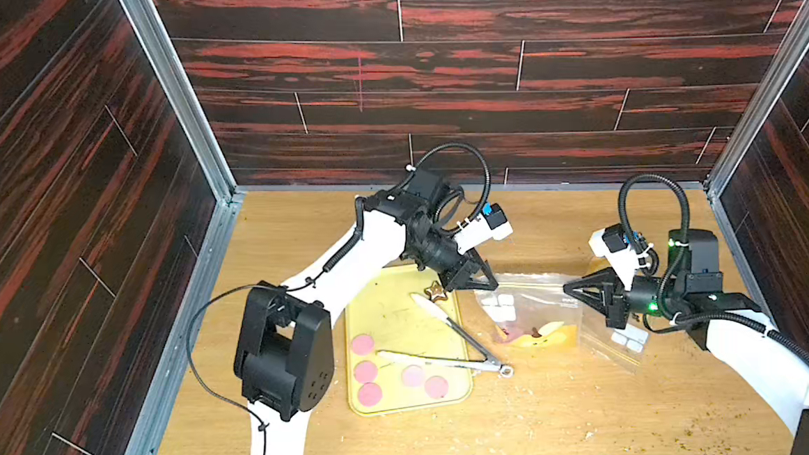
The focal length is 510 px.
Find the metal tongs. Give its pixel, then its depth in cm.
(485, 362), 91.2 cm
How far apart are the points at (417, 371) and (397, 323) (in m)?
0.106
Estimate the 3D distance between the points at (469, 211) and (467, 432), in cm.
38.8
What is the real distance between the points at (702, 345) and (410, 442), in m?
0.488
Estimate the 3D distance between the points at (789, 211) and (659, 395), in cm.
44.2
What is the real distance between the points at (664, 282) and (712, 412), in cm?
34.4
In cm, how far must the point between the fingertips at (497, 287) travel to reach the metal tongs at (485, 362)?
15.5
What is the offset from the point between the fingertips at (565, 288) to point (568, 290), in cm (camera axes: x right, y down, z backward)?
0.3, 0.3, 0.5
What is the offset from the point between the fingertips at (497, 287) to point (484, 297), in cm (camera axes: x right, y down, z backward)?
-2.2, 1.7, -0.3
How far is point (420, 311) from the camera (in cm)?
99.2
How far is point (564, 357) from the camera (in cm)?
94.7
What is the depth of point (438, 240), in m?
0.769
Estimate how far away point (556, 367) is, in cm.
92.8
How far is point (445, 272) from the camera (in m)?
0.791
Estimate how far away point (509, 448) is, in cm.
84.8
